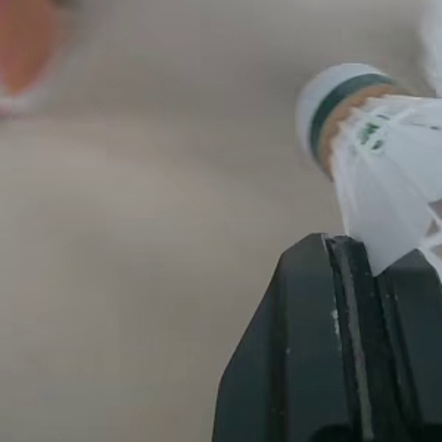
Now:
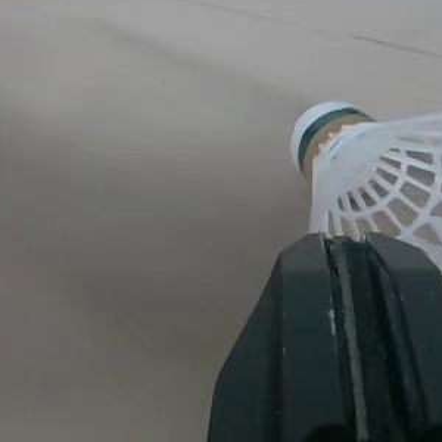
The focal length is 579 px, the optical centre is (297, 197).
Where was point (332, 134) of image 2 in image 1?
moved
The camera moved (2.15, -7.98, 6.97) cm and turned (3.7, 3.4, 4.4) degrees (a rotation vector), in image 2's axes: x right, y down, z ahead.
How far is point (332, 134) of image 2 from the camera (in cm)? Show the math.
Match in image 1: it moved, so can't triangulate
Depth by eye: about 16.1 cm
